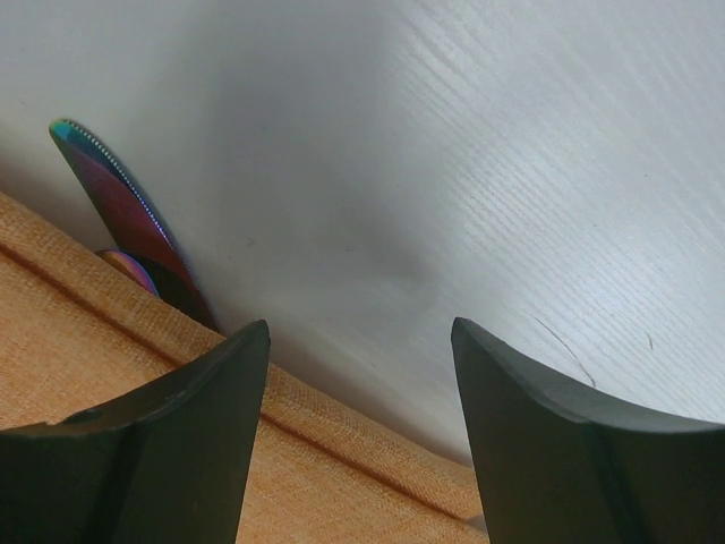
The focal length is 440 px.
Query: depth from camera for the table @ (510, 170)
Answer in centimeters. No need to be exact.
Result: 14 centimeters
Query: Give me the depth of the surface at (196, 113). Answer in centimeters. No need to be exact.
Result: 13 centimeters
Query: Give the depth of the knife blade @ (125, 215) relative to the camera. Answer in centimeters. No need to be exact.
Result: 15 centimeters
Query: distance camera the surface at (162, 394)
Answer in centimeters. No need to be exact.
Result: 8 centimeters
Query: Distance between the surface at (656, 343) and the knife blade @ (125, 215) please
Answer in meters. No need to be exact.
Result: 0.20 meters
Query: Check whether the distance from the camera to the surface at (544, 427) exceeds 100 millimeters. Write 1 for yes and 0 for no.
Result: 0
